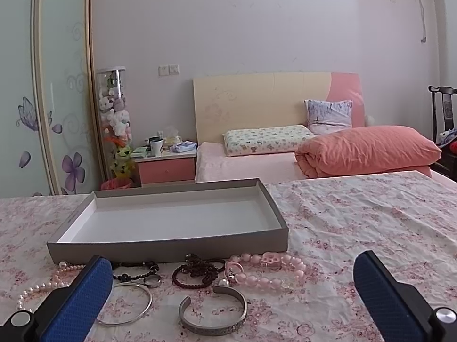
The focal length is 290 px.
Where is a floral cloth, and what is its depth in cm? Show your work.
Location: (280, 139)
Endpoints: (225, 143), (310, 136)
Size in pixels = √((310 − 225)² + (143 − 136)²) = 85 px
Actual size ≈ 62.7 cm
Depth = focal length × actual size ÷ size in pixels = 290 × 62.7 ÷ 85 = 213.9 cm
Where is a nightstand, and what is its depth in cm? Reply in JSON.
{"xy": [169, 167], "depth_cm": 216.8}
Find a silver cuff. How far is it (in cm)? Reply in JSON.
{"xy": [219, 330], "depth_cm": 23.6}
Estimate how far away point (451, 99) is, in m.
2.10
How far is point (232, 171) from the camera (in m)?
1.71
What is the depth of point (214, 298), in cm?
28.6
